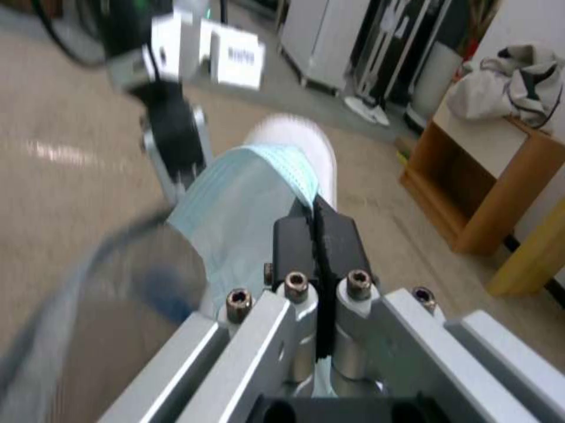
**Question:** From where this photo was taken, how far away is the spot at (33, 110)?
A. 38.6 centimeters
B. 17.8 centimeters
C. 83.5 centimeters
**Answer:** C. 83.5 centimeters

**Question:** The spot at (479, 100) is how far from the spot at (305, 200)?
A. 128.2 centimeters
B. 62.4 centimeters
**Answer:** A. 128.2 centimeters

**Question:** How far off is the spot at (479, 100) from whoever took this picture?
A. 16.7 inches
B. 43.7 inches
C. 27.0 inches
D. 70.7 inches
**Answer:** B. 43.7 inches

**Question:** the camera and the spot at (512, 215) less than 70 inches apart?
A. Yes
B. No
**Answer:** A. Yes

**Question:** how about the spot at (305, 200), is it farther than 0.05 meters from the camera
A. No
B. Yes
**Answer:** B. Yes

